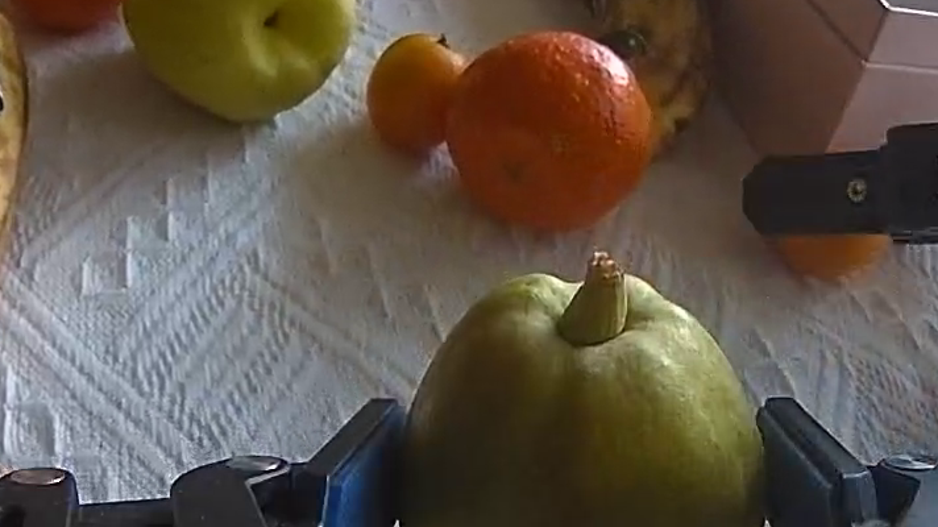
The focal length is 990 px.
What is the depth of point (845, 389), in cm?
22.7
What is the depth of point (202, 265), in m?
0.208
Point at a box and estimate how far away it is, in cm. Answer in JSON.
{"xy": [838, 48], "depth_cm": 24.9}
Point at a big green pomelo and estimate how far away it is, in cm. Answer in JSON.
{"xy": [582, 452], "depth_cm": 11.2}
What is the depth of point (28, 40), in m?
0.253
